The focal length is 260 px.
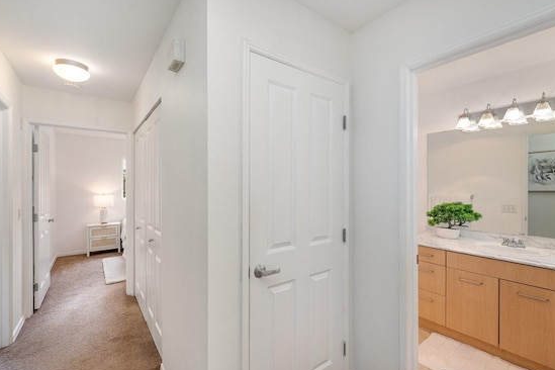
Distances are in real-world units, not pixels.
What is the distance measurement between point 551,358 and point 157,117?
3.48 m

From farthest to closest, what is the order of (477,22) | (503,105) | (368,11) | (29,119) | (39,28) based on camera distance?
(29,119) → (503,105) → (39,28) → (368,11) → (477,22)

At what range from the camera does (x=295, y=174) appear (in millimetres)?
1551

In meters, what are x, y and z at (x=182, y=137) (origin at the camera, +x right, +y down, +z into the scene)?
(-0.55, -0.28, 1.57)

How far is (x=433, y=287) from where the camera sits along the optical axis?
7.75 feet

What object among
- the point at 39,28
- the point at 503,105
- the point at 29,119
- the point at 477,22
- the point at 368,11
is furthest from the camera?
the point at 29,119

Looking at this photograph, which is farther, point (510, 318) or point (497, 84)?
point (497, 84)

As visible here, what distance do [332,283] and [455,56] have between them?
60.0 inches

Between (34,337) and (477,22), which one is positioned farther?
(34,337)

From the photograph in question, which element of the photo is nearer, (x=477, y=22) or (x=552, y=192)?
(x=477, y=22)

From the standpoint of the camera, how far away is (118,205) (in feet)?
19.7

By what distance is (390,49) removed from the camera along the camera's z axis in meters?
1.62

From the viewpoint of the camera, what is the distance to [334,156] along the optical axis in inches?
68.2

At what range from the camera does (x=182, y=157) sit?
1.56 meters

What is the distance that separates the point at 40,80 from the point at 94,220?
12.4 feet

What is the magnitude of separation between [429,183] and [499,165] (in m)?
0.68

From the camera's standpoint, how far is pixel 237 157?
1.33 metres

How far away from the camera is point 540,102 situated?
2.08 m

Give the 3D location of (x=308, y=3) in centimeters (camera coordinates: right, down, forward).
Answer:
(20, -111, 159)

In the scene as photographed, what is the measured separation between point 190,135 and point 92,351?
7.18 feet

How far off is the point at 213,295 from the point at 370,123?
4.61ft

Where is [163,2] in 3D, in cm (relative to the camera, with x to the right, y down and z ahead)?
(-69, -112, 165)

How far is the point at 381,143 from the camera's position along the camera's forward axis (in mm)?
1653
